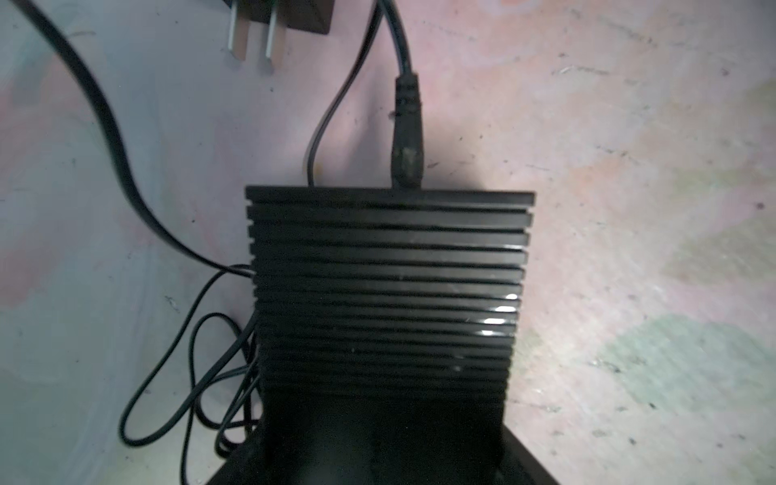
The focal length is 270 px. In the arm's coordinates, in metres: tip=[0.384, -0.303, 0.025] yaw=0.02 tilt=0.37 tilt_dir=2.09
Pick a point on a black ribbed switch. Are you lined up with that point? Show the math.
Black ribbed switch: pixel (386, 273)
Where the gripper would land: (381, 397)
Offset right in the image ≈ 0.007 m
Offset up in the image ≈ 0.053 m
Image right, in the arm's axes = (cos(yaw), sin(yaw)) = (cos(0.02), sin(0.02)) = (1.000, 0.020)
Image up, in the arm's axes = (-sin(yaw), cos(yaw)) = (-0.020, 1.000)
Move = offset right * image right + offset up * image up = 0.007 * (1.000, 0.020) + 0.053 * (-0.020, 1.000) = (0.006, 0.053) m
Target = tip + move = (0.384, -0.303) + (0.006, 0.053) = (0.390, -0.250) m
Distance to move = sqrt(0.006^2 + 0.053^2) = 0.053 m
Lined up (within 0.02 m)? 0.053 >= 0.02, so no
